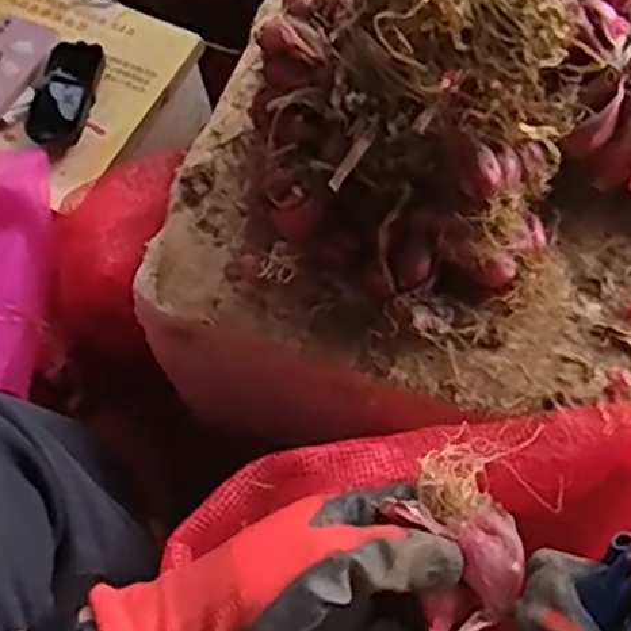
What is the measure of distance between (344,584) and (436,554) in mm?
41

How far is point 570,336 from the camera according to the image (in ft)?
1.83

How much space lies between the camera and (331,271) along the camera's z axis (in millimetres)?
574

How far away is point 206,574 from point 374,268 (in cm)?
27.2

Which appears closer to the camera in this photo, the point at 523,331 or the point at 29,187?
the point at 523,331

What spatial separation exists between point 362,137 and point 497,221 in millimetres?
99

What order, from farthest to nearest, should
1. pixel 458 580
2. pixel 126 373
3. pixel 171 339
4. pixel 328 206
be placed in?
pixel 126 373
pixel 171 339
pixel 328 206
pixel 458 580

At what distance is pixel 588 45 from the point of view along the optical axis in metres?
0.53

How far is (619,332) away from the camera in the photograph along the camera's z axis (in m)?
0.56

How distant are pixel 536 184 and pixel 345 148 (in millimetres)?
127

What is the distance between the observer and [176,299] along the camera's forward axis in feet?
2.01

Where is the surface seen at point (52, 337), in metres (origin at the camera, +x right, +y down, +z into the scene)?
(-0.239, 0.020, 0.779)

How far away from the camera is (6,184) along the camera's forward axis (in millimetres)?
785

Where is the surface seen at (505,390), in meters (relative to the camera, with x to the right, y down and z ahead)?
(0.124, 0.049, 0.548)

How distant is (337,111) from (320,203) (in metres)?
0.06

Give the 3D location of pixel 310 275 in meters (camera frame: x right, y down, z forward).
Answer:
(-0.003, -0.027, 0.579)

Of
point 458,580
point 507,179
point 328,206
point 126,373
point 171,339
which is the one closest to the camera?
point 458,580

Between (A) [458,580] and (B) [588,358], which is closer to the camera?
(A) [458,580]

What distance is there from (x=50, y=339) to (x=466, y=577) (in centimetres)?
53.2

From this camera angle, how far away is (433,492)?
1.212ft

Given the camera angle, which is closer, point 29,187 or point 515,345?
point 515,345

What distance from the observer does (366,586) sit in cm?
33.0

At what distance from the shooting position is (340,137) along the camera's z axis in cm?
53.4
